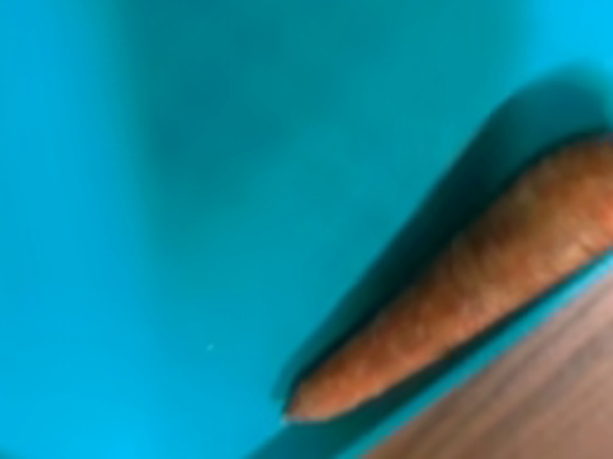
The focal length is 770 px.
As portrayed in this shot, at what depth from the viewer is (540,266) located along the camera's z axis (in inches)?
6.95

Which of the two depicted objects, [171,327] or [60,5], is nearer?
[60,5]

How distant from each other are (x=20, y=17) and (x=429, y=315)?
11.6 cm

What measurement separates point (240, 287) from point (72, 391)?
0.210ft

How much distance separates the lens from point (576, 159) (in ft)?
0.555

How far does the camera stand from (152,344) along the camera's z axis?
0.755 ft

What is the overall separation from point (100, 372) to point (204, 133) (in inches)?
3.36

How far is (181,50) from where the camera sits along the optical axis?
182 millimetres

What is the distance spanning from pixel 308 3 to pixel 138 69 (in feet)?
0.138

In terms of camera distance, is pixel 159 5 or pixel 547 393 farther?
pixel 547 393

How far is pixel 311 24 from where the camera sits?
176mm

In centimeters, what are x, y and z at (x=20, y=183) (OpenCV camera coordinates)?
(-6.8, -1.1, 20.4)

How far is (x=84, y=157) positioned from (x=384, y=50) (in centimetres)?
7.7

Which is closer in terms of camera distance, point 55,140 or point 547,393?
point 55,140

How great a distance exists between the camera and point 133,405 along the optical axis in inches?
9.58

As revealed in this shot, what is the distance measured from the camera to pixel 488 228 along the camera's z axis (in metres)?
0.184

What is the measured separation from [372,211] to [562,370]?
0.084m

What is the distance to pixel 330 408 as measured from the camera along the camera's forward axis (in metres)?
0.224

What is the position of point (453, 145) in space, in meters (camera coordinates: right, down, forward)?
(0.037, -0.021, 0.190)

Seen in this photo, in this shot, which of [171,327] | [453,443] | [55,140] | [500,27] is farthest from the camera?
[453,443]

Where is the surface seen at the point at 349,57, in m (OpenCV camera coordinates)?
(0.010, -0.039, 0.180)

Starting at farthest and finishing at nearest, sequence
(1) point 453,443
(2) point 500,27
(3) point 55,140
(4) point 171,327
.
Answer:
(1) point 453,443 > (4) point 171,327 > (3) point 55,140 > (2) point 500,27

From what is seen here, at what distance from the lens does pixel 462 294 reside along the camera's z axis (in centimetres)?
19.0
